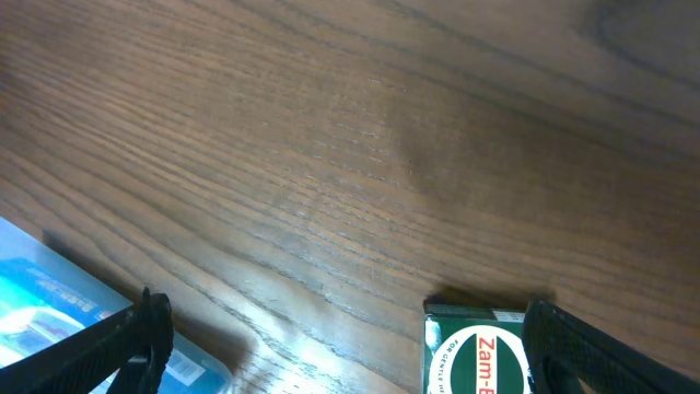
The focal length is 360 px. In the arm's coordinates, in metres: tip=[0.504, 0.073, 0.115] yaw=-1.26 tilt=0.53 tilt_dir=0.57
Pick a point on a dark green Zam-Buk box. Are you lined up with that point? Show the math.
Dark green Zam-Buk box: at (475, 361)
Where the gripper would land: (377, 268)
Error right in the picture ≈ 0.052 m
Error up in the picture ≈ -0.042 m
Picture right, in the arm's axes = (cos(yaw), sin(yaw)) = (cos(-1.26), sin(-1.26)) = (0.306, -0.952)
Picture up, in the arm's axes = (-sin(yaw), cos(yaw)) = (0.952, 0.306)
Move = error right × picture right + error up × picture up = 0.052 × (0.306, -0.952) + (-0.042) × (0.952, 0.306) = (-0.024, -0.062) m
Target = tip + move = (0.504, 0.073) + (-0.024, -0.062) = (0.480, 0.011) m
Distance to move = √((-0.024)² + (-0.062)²) = 0.066 m
Lined up (within 0.02 m)? 0.066 ≥ 0.02, so no
